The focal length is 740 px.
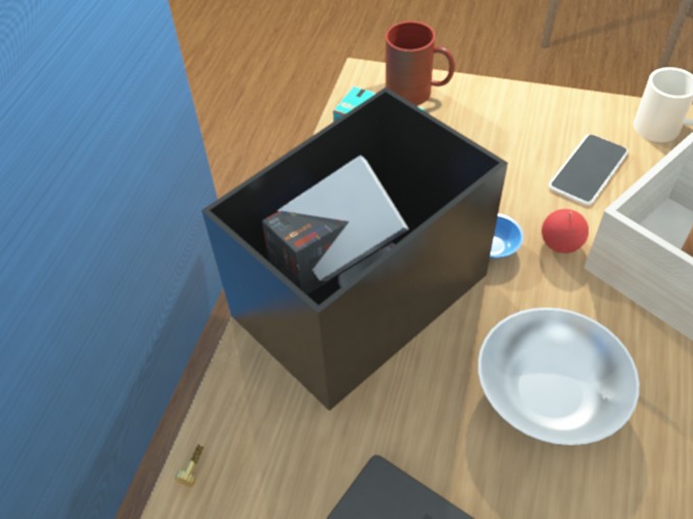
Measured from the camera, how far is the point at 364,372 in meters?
0.934

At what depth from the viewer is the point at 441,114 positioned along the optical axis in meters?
1.256

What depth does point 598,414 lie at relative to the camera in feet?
2.954

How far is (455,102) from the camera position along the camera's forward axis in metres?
1.274

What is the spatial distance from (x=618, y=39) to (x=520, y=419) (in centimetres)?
204.7

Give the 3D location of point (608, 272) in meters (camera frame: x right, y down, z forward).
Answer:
(0.352, 0.017, 1.017)

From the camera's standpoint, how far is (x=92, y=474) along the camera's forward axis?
4.804ft

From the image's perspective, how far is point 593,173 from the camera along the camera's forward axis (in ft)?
3.769

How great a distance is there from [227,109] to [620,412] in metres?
1.832

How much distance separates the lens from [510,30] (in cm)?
262.8

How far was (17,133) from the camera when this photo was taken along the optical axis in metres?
1.038

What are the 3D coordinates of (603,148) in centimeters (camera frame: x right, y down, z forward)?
(40.1, -17.3, 118.1)

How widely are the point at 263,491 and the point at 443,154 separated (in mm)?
468

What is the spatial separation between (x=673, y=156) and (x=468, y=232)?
321 millimetres

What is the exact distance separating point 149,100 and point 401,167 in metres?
0.598

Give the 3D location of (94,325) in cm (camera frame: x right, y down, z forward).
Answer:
(-46.8, 12.4, 135.7)

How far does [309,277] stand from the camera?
869mm
